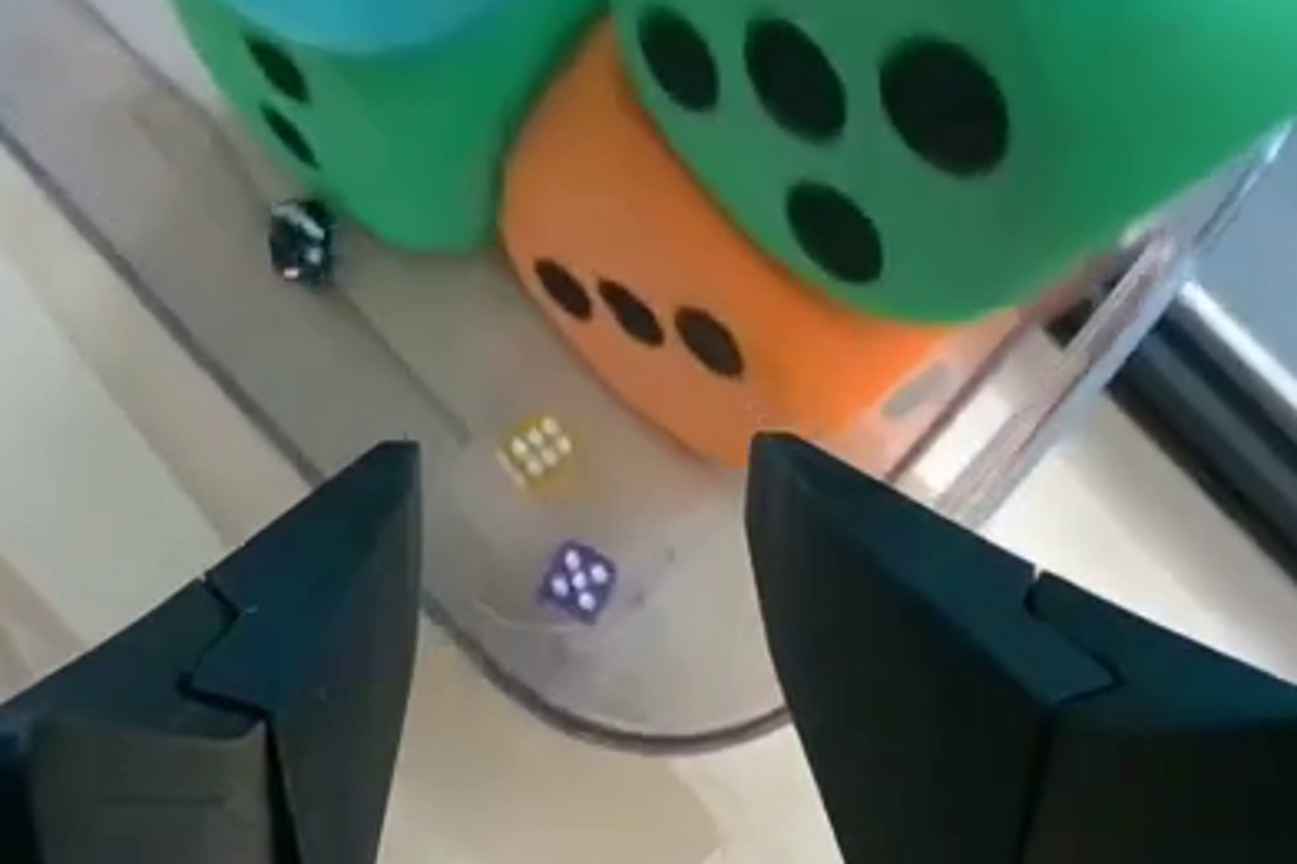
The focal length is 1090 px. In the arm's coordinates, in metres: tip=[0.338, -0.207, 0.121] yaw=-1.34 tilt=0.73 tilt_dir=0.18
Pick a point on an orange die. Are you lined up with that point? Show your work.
Orange die: at (732, 355)
Where the gripper would land if lowered vertically: (518, 628)
Gap right in the picture ≈ 0.033 m
Gap up in the picture ≈ 0.041 m
Picture right, in the arm's axes = (cos(yaw), sin(yaw)) = (cos(-1.34), sin(-1.34)) = (0.229, -0.973)
Picture up, in the arm's axes = (-sin(yaw), cos(yaw)) = (0.973, 0.229)
Move = gap right × picture right + gap up × picture up = 0.033 × (0.229, -0.973) + 0.041 × (0.973, 0.229) = (0.047, -0.023) m
Goal = tip + move = (0.338, -0.207) + (0.047, -0.023) = (0.385, -0.230) m
Length of the move = √(0.047² + (-0.023)²) = 0.052 m
Lined up (within 0.02 m)? 0.052 ≥ 0.02, so no
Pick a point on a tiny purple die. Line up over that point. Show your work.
Tiny purple die: at (580, 584)
Where the gripper would land if lowered vertically: (518, 628)
Gap right in the picture ≈ 0.014 m
Gap up in the picture ≈ 0.010 m
Picture right, in the arm's axes = (cos(yaw), sin(yaw)) = (cos(-1.34), sin(-1.34)) = (0.229, -0.973)
Picture up, in the arm's axes = (-sin(yaw), cos(yaw)) = (0.973, 0.229)
Move = gap right × picture right + gap up × picture up = 0.014 × (0.229, -0.973) + 0.010 × (0.973, 0.229) = (0.013, -0.011) m
Goal = tip + move = (0.338, -0.207) + (0.013, -0.011) = (0.351, -0.218) m
Length of the move = √(0.013² + (-0.011)²) = 0.017 m
Already lined up (within 0.02 m)? 0.017 < 0.02, so yes
